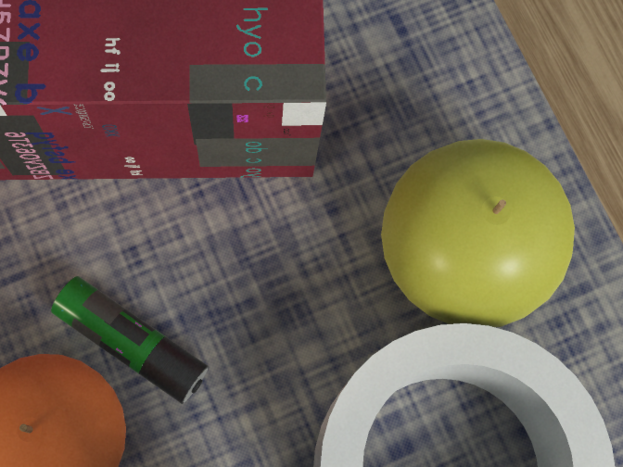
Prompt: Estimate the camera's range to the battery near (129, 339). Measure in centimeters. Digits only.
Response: 40.7

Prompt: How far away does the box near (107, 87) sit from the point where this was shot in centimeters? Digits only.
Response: 35.9

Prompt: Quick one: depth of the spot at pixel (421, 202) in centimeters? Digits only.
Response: 38.4

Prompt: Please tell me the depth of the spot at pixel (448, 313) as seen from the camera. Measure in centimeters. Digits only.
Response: 39.2

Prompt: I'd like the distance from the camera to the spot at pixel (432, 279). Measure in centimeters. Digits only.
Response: 38.3

